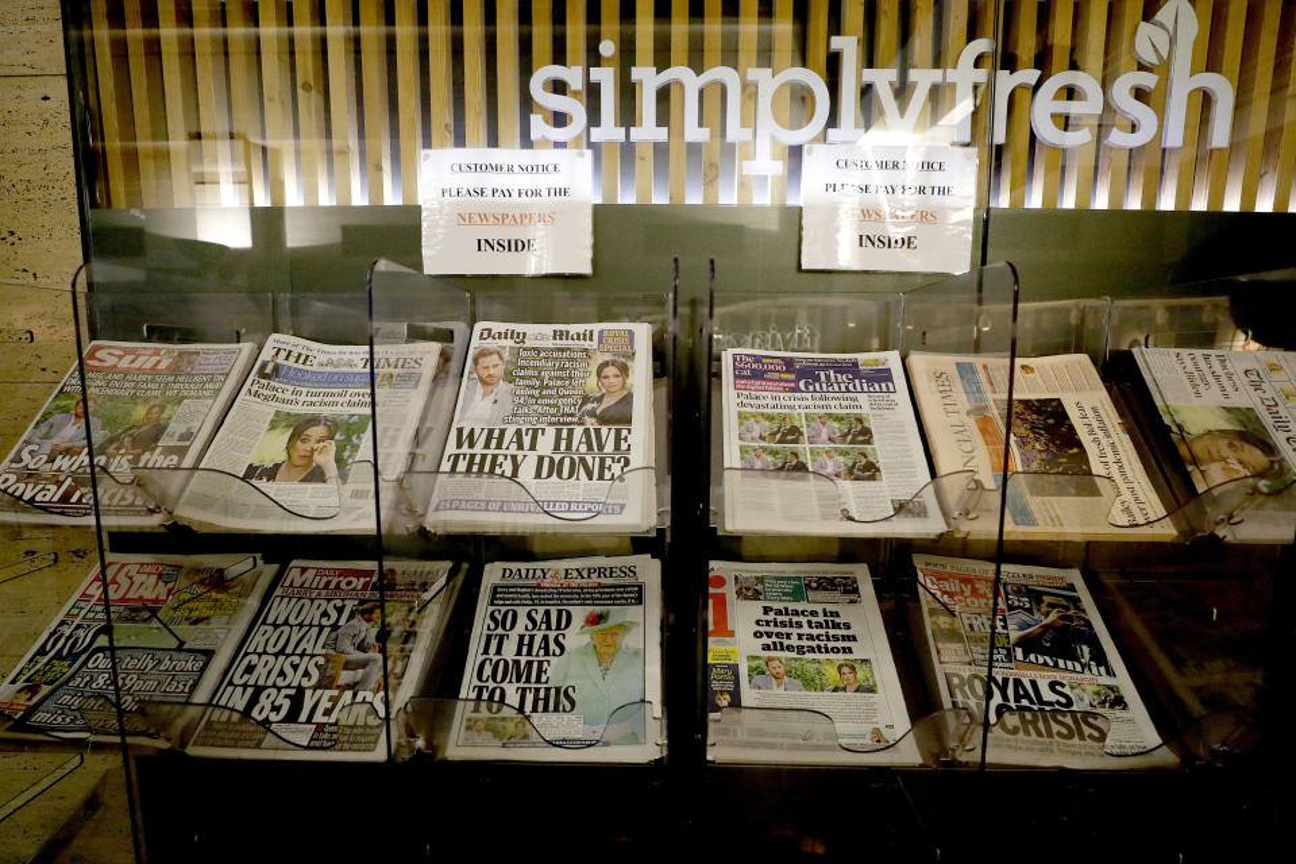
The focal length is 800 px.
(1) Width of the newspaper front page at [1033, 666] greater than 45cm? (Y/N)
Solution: N.
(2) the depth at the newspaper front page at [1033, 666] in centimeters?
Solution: Approx. 108.4cm.
